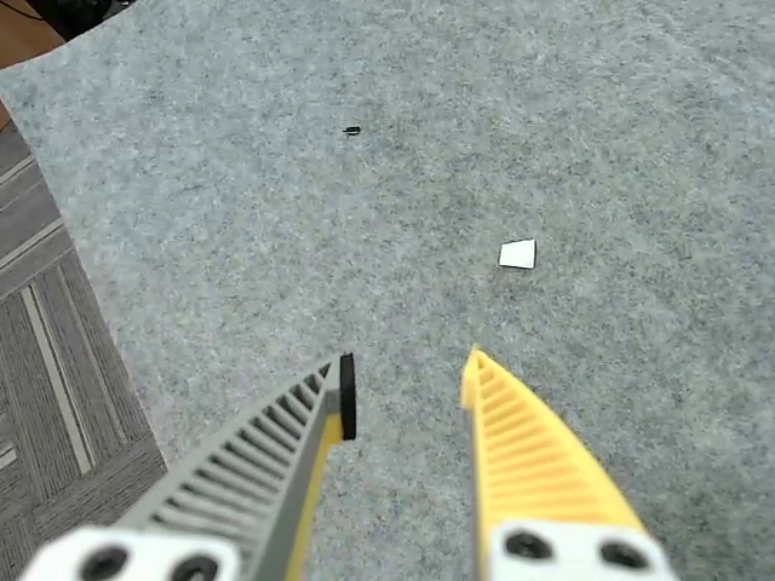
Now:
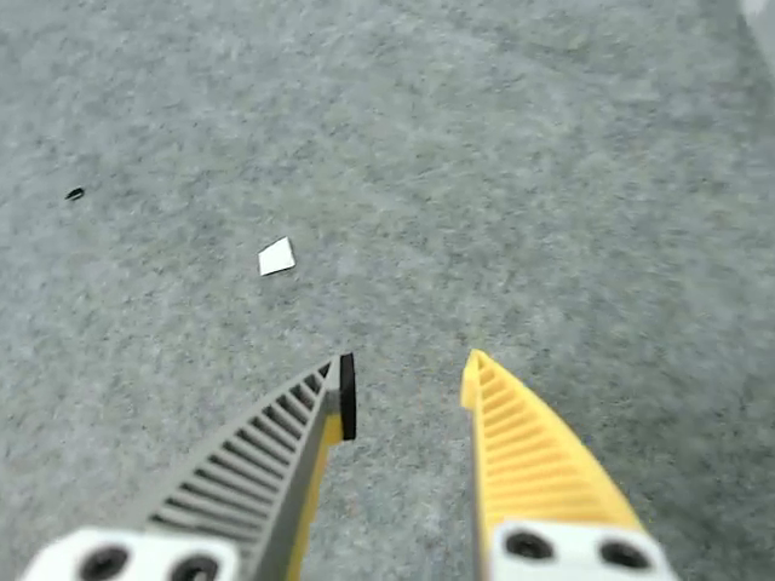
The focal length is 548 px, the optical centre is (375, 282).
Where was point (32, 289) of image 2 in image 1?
[287, 197]
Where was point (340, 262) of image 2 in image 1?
[579, 281]
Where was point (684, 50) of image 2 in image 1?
out of view
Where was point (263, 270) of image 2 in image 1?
[501, 261]
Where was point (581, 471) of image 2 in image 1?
on the gripper
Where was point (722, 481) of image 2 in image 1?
out of view
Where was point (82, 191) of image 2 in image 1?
[359, 130]
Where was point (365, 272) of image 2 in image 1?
[600, 300]
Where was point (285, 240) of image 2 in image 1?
[531, 242]
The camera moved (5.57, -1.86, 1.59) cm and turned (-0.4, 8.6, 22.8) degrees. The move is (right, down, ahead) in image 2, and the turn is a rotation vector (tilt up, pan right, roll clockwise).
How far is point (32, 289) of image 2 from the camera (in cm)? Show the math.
In image 1: (287, 197)
Lens distortion: small
With the camera's turn undone = (287, 197) rotated by (0.4, -8.6, -22.8) degrees = (173, 249)
Shift in x = 173 - 32 = 141 px
Pixels from centre = 173 - 375 = -202 px
Depth = (focal length * move right - pixels from centre * move ahead) / shift = (548 * 5.57 - (-202) * 1.59) / 141 = (3052.36 - (-321.18)) / 141 = 3373.54 / 141 = 23.9 cm
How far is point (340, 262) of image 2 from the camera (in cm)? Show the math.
In image 1: (579, 281)
Lens distortion: small
With the camera's turn undone = (579, 281) rotated by (0.4, -8.6, -22.8) degrees = (476, 217)
Shift in x = 476 - 340 = 136 px
Pixels from centre = 476 - 375 = 101 px
Depth = (focal length * move right - pixels from centre * move ahead) / shift = (548 * 5.57 - 101 * 1.59) / 136 = (3052.36 - 160.59) / 136 = 2891.77 / 136 = 21.3 cm
